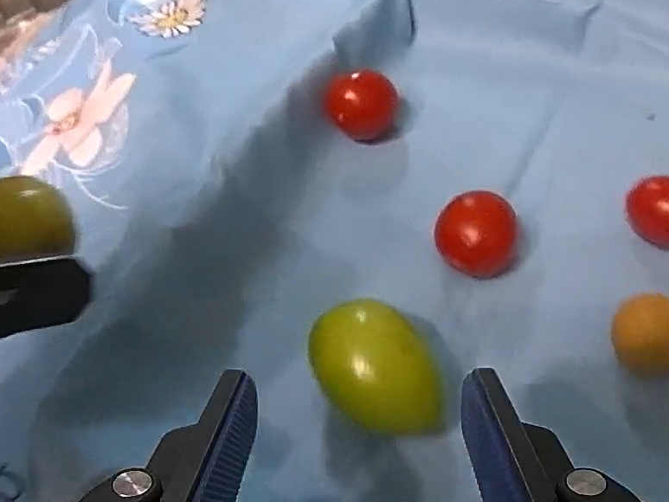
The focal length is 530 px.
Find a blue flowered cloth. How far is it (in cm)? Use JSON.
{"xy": [584, 11], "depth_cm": 23.3}
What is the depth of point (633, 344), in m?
0.142
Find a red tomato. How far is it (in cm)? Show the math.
Pixel: (474, 234)
Opposite edges: (468, 274), (483, 190)
Size in pixels = √((483 − 468)² + (274 − 190)²) = 85 px
Real size ≈ 2.8 cm
Depth = focal length × real size / size in pixels = 530 × 2.8 / 85 = 17.5 cm
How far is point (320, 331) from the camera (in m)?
0.149
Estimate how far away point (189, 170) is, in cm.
22.9
